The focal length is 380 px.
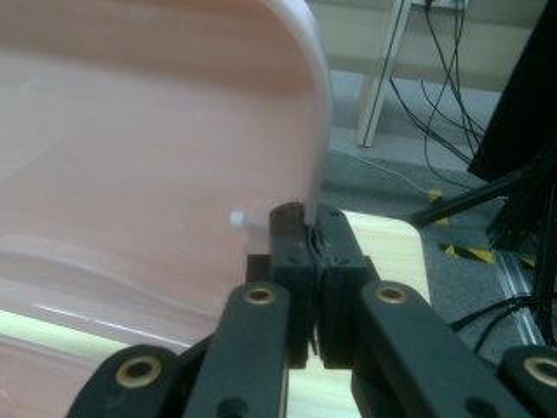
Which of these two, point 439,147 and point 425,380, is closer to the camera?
point 425,380

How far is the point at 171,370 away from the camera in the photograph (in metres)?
0.057

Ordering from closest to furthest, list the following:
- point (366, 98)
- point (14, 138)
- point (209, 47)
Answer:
1. point (209, 47)
2. point (14, 138)
3. point (366, 98)

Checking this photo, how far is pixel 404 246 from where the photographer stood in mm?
409

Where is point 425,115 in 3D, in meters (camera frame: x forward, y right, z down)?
(1.821, 0.702, -0.446)

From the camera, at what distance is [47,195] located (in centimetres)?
18.9

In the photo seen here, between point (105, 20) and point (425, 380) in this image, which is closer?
point (425, 380)

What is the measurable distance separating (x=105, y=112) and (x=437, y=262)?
1.188 m

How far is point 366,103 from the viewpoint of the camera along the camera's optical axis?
1553mm

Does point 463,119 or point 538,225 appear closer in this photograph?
point 538,225

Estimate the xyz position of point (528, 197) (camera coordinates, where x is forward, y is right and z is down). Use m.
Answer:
(1.106, 0.722, -0.033)

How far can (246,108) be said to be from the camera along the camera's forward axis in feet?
0.490

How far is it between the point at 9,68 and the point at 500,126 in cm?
128.1

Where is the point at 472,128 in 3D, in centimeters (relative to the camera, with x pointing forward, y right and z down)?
(165.3, 84.0, -35.1)

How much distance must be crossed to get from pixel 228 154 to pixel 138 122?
0.145 ft

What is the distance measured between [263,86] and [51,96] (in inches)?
4.09

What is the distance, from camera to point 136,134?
0.169 meters

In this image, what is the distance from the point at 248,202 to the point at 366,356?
0.102 m

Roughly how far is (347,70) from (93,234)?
1421mm

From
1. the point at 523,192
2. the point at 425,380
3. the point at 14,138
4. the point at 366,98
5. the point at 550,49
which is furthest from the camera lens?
the point at 366,98

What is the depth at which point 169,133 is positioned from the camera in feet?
0.543

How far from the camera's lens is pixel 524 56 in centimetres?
102.4

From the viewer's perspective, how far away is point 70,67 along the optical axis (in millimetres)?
165
